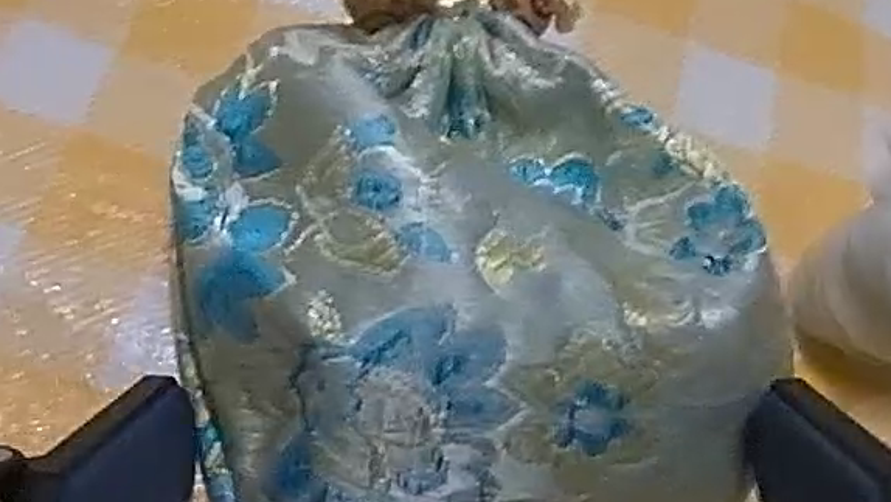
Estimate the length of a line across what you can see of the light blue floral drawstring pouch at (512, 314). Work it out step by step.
Real size: about 7.4 cm
Endpoints: (170, 182), (751, 407)
Apparent size = sqrt((751 - 170)^2 + (407 - 182)^2) = 623 px
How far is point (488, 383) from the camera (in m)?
0.120
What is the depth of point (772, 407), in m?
0.130
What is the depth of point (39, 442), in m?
0.156
